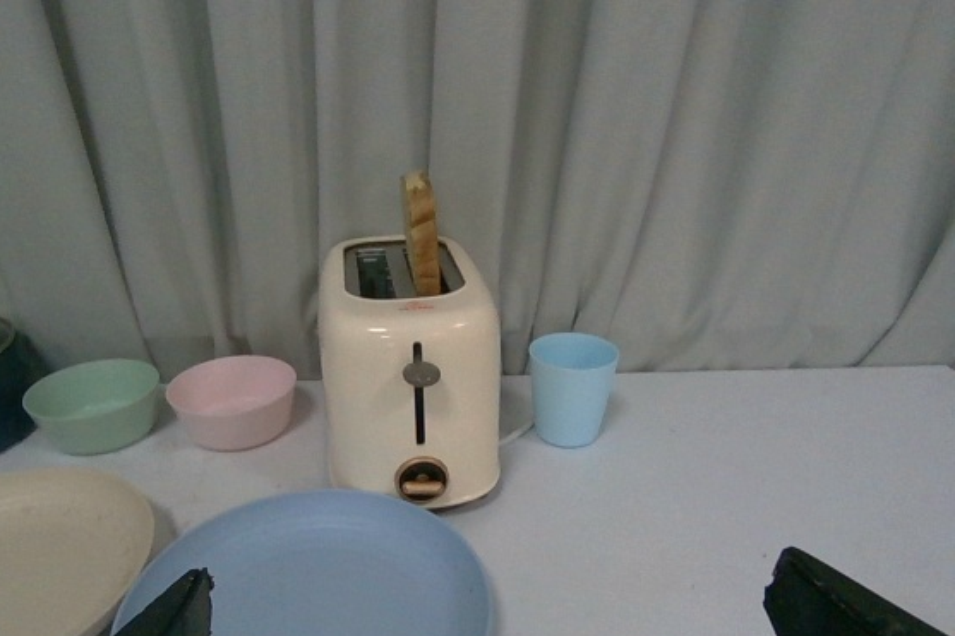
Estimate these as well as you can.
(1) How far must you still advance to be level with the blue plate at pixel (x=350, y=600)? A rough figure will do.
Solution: 0.26 meters.
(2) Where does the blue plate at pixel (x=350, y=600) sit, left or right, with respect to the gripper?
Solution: Left.
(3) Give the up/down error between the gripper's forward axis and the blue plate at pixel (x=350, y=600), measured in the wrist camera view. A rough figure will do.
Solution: 0.26 meters down.
